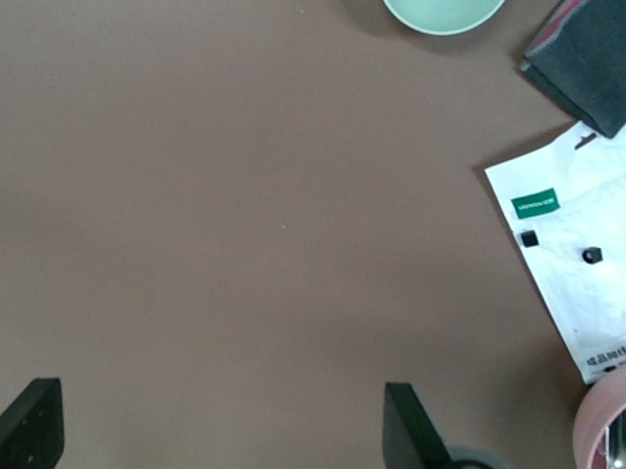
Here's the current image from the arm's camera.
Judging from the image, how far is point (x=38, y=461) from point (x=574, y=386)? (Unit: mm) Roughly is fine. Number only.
614

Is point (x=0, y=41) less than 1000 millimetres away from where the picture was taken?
yep

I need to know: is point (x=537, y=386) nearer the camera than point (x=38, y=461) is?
nope

